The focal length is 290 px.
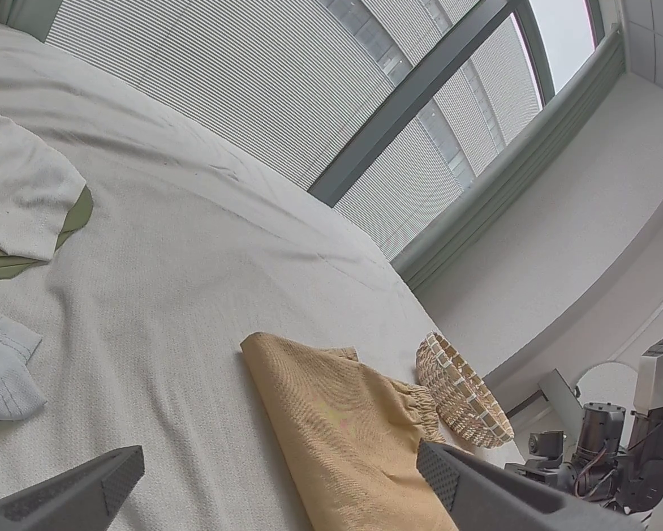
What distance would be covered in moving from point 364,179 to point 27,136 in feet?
4.617

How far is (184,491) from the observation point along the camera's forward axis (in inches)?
5.24

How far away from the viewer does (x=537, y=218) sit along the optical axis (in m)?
1.821

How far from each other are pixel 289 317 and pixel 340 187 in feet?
3.752

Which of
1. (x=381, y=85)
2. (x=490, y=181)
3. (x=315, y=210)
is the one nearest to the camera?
(x=315, y=210)

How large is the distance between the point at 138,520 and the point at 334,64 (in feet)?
4.771

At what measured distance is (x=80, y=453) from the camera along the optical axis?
103mm

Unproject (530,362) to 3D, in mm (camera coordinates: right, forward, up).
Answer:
(1560, 2007, -686)

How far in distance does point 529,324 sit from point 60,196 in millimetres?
2150

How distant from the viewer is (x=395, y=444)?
0.305m

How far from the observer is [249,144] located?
118.6 centimetres

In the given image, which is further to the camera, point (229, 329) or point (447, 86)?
point (447, 86)

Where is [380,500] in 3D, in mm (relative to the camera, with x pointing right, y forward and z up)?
(49, 198, -190)

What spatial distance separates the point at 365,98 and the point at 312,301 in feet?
3.991

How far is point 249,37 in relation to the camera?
0.928 metres

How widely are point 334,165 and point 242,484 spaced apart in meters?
1.450

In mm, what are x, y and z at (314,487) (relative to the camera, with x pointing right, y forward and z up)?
(-6, 175, -157)

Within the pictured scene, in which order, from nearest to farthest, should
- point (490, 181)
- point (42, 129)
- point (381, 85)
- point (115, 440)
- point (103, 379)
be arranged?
point (115, 440), point (103, 379), point (42, 129), point (381, 85), point (490, 181)

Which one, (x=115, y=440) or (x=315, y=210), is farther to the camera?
(x=315, y=210)

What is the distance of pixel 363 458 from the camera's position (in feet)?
0.771

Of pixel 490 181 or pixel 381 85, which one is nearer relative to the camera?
pixel 381 85

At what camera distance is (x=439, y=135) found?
1502 mm

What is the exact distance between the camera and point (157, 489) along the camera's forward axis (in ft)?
0.397
